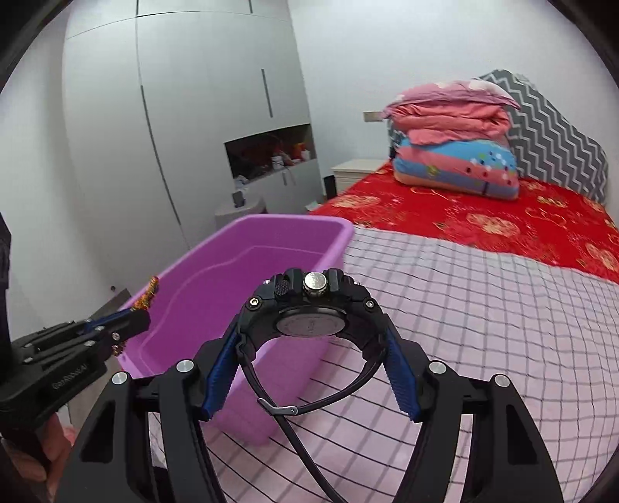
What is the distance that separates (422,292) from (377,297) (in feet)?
0.327

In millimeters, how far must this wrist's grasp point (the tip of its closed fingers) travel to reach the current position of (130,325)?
134

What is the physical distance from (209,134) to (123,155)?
0.621 meters

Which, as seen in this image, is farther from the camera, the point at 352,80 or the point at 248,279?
the point at 352,80

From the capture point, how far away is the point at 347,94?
1.703 meters

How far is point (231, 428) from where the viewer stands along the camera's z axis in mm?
197

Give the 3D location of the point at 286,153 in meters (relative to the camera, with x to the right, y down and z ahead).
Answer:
(-0.259, -1.137, 2.248)

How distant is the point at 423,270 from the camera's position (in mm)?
514

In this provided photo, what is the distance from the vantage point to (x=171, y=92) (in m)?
1.011

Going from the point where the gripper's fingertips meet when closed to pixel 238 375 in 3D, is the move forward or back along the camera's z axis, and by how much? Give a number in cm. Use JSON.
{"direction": "forward", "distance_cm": 3.9}

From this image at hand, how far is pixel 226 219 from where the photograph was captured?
1342 mm

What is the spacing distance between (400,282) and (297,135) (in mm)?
2210

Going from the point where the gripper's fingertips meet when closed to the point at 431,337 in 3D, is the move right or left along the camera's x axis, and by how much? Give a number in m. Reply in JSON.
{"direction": "right", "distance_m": 0.210}

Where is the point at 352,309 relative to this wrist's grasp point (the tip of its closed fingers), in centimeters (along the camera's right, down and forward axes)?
(1.6, -1.7, -3.2)

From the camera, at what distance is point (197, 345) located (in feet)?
1.267

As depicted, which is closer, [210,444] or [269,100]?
[210,444]

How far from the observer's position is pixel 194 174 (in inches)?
53.60

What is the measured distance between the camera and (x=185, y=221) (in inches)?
55.44

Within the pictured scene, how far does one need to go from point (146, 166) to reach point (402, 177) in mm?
1433

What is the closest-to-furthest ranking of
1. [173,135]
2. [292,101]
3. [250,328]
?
[250,328] < [173,135] < [292,101]

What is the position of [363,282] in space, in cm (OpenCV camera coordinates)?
(11.4, 4.0, 51.4)

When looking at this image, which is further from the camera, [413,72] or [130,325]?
[413,72]

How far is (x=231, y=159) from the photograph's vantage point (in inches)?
71.06

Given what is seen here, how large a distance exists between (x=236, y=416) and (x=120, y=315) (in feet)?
0.468

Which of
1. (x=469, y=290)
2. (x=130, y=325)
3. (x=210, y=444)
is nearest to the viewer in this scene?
(x=130, y=325)

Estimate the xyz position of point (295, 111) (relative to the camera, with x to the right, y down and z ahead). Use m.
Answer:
(-0.147, -1.406, 1.872)

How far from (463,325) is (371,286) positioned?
21.2 cm
